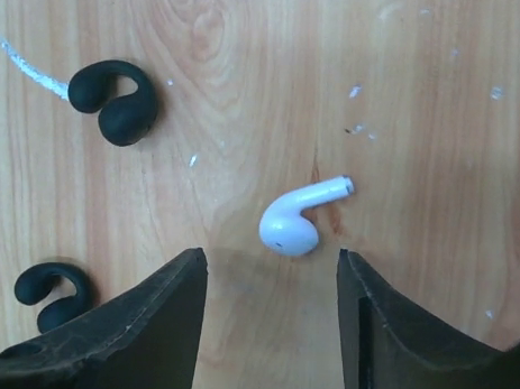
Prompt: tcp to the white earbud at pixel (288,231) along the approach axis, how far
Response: 0.3 inches

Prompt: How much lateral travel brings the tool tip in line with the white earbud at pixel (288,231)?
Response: right: 0.3 inches

